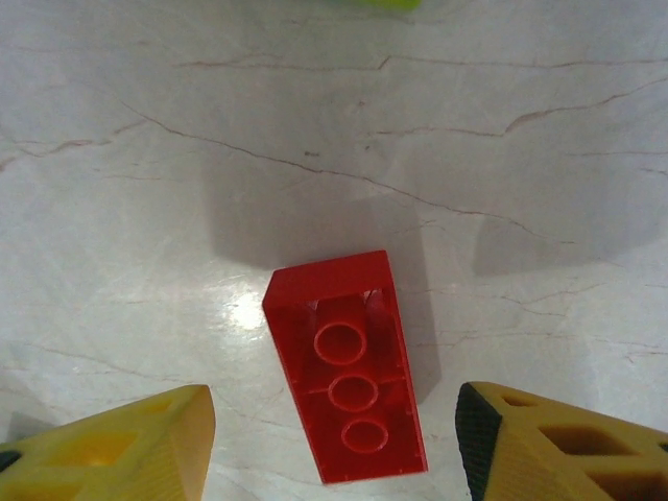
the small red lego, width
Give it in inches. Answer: 1.2 inches
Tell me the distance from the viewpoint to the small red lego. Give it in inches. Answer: 4.0 inches
